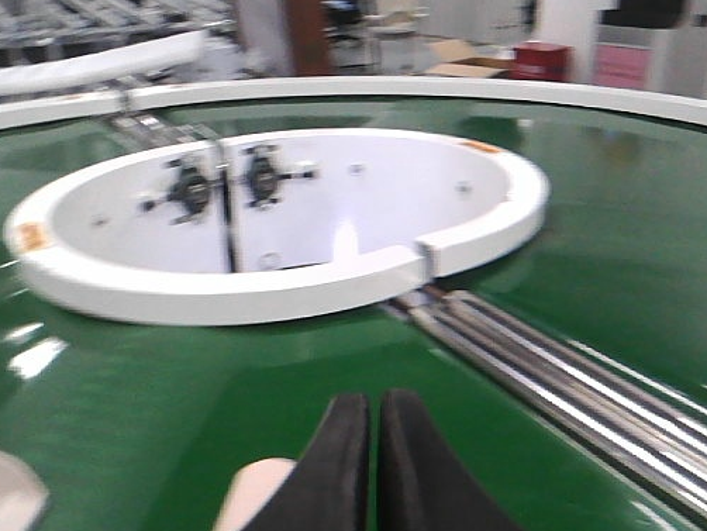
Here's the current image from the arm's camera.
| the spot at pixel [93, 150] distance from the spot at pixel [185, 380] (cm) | 81.7 |
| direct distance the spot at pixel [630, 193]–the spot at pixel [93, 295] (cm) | 69.3 |
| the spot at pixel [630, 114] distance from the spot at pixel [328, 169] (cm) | 66.1 |
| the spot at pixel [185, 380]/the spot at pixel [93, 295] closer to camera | spot at pixel [185, 380] |
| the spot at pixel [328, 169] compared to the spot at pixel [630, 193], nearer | spot at pixel [630, 193] |
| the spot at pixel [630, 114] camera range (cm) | 139.2 |
